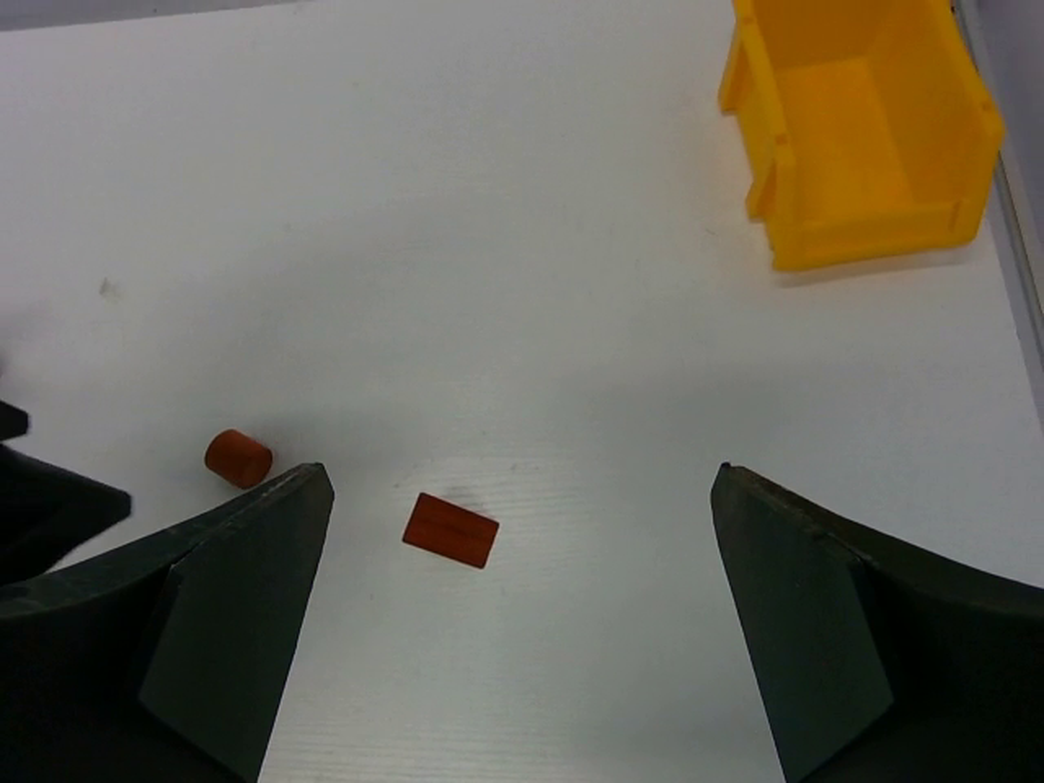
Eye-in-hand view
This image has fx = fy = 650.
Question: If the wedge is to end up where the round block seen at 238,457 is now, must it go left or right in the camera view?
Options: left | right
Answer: left

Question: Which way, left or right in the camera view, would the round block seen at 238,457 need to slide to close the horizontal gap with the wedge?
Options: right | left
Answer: right

